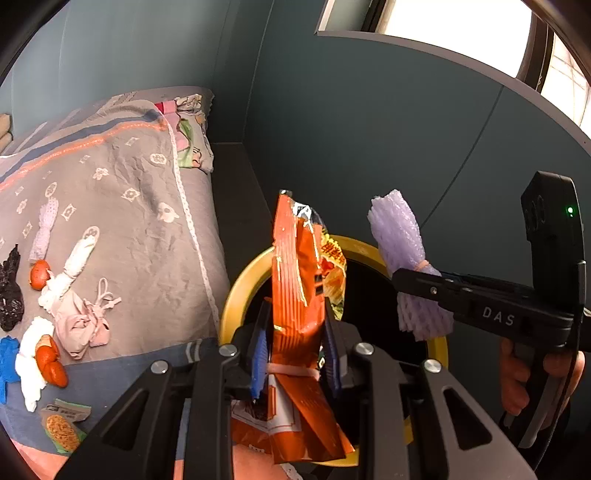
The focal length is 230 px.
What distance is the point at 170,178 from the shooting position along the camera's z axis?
1.269 ft

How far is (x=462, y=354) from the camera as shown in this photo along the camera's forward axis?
28.7 cm

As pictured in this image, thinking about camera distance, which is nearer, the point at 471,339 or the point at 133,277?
the point at 133,277

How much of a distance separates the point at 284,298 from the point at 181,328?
202mm

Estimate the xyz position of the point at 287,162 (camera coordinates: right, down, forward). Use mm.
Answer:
(-33, -362, 879)

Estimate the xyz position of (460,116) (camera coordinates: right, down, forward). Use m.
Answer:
(0.265, -0.216, 0.245)

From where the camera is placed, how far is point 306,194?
0.768 meters

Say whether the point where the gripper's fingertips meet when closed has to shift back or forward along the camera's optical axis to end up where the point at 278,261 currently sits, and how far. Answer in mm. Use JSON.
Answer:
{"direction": "back", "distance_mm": 35}

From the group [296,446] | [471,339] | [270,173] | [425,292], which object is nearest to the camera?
[296,446]

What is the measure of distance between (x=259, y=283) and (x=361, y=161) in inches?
16.05

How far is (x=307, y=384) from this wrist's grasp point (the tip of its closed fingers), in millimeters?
48

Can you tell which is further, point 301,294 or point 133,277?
point 133,277

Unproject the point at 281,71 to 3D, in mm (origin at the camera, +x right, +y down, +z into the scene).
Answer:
(-68, -851, 826)

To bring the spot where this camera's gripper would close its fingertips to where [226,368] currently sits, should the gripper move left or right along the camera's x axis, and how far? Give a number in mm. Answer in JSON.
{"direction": "left", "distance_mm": 24}

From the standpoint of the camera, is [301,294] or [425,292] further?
[425,292]

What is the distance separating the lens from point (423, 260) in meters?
0.159

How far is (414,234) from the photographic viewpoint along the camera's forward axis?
15.8 cm

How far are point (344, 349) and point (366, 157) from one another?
491 mm

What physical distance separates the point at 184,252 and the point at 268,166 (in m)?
0.905

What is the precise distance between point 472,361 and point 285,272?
15.64 inches

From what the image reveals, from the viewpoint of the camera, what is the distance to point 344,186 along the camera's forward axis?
1.867 ft

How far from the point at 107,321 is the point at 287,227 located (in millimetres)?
276

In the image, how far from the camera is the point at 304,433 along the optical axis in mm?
71

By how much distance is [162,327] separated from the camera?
223 millimetres

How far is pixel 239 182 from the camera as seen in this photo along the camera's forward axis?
123.0cm

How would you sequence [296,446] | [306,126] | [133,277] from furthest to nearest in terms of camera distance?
1. [306,126]
2. [133,277]
3. [296,446]

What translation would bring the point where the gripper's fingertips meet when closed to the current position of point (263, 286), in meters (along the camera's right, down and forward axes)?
(-0.035, 0.004, 0.114)
